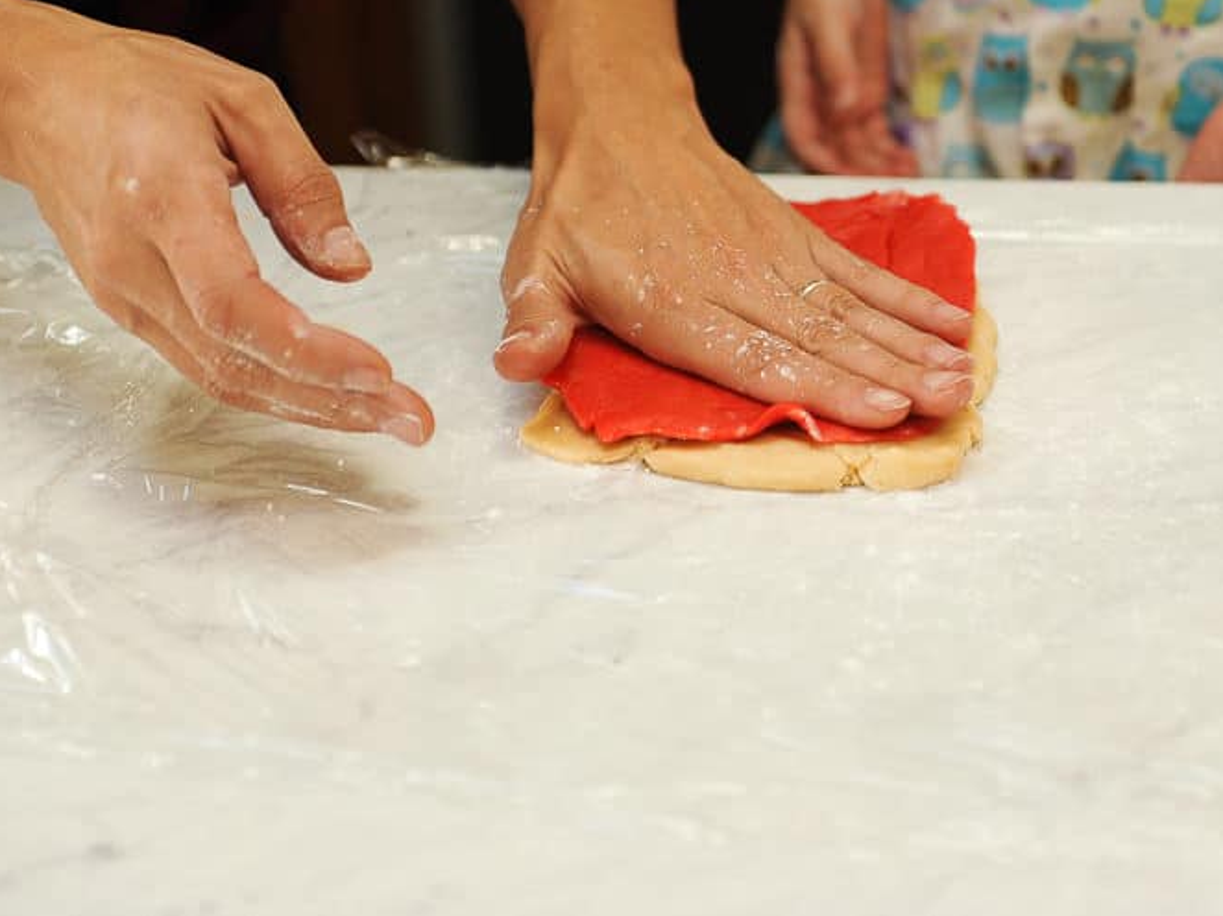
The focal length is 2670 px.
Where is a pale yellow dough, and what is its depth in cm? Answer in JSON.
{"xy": [784, 447], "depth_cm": 91.9}
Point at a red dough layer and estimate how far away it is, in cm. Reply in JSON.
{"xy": [728, 414], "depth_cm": 92.7}
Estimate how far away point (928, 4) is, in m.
1.260
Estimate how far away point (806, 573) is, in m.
0.871
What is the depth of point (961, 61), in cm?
125.3
